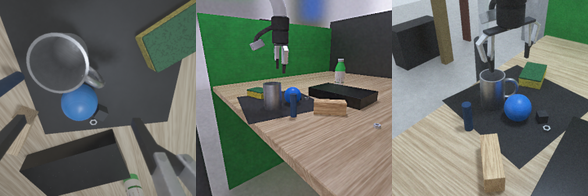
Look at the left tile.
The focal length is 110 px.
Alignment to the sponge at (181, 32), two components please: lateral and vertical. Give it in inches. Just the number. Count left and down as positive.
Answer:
-5.7, -2.7
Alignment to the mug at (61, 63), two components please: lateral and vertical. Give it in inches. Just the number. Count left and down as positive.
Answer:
1.8, -0.7
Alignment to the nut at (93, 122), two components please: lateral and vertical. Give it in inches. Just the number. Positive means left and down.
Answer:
-0.6, 5.1
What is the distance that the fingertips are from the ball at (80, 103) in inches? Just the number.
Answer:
3.0
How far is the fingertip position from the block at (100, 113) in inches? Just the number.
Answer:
5.6
